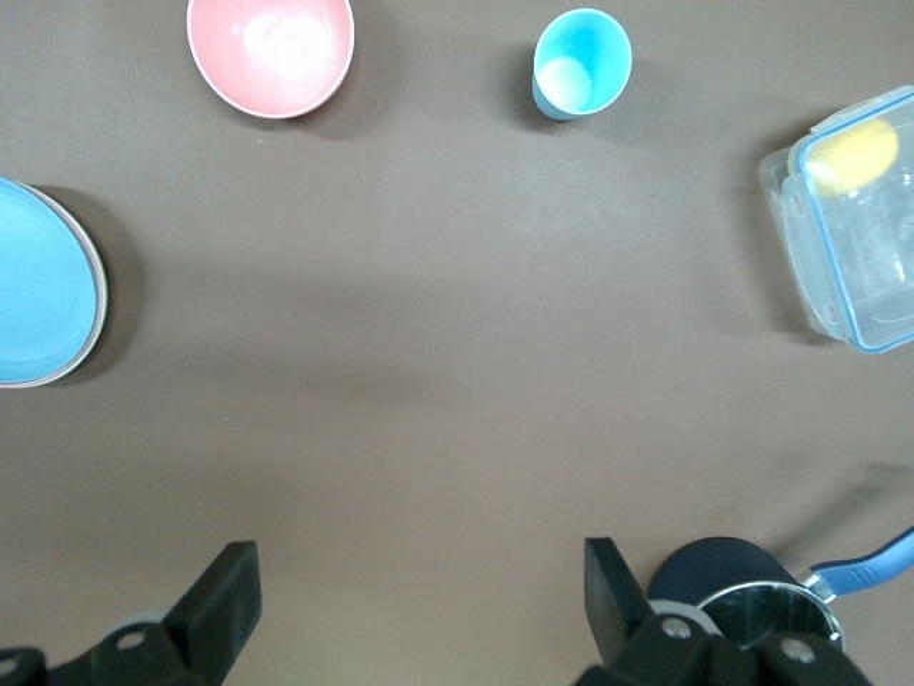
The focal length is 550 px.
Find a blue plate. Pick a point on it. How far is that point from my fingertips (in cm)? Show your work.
Where the fingertips would meet: at (424, 546), depth ~ 16.4 cm
Blue plate: at (36, 286), depth ~ 52.5 cm
Forward = object depth - fingertip depth = 52.5 - 16.4 = 36.1 cm
Right of the fingertips ~ -39.6 cm
Down from the fingertips ~ -11.6 cm
Total distance = sqrt(forward**2 + right**2 + down**2) = sqrt(36.1**2 + (-39.6)**2 + (-11.6)**2) = 54.8 cm
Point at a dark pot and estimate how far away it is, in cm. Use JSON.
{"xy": [736, 586], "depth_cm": 52.1}
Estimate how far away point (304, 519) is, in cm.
59.4
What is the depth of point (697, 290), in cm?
54.7
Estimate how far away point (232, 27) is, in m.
0.476
